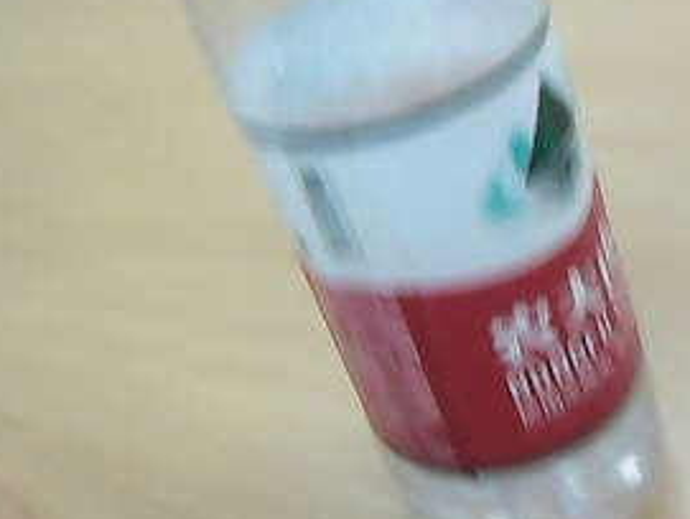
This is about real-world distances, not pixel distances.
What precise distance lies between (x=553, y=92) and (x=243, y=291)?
198 mm

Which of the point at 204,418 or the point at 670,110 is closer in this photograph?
the point at 204,418

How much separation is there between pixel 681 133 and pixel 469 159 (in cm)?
20.0

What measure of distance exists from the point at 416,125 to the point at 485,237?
0.088ft

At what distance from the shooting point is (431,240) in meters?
0.206

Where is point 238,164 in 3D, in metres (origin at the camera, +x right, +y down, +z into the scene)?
(-0.042, -0.037, 0.452)

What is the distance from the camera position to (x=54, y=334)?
0.402 metres

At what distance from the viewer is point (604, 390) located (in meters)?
0.241

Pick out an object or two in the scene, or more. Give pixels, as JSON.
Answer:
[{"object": "mineral water bottle", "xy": [408, 103]}]

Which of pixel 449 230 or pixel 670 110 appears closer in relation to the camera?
pixel 449 230

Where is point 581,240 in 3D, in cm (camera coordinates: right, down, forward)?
(4.4, -0.4, 22.0)

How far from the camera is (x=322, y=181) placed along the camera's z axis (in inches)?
7.97

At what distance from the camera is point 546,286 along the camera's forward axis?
218 mm

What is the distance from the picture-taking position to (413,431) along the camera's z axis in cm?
24.4

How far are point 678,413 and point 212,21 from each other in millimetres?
162

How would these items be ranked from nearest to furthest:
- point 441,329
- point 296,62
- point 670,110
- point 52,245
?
point 296,62 → point 441,329 → point 670,110 → point 52,245

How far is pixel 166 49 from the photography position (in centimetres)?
56.1

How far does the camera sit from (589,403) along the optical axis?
9.42 inches
